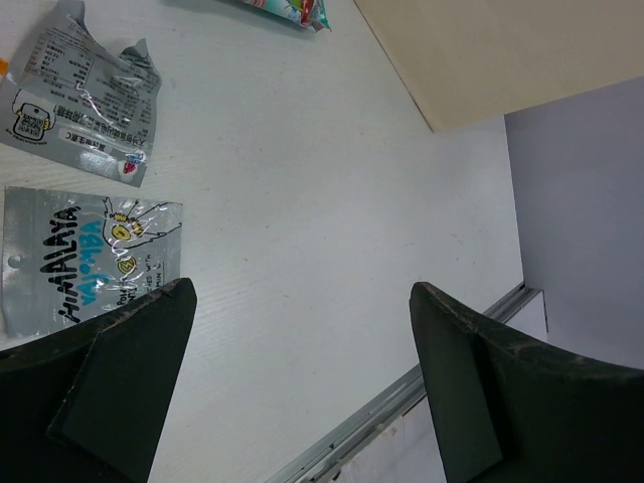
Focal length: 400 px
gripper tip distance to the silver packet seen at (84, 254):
18.1 centimeters
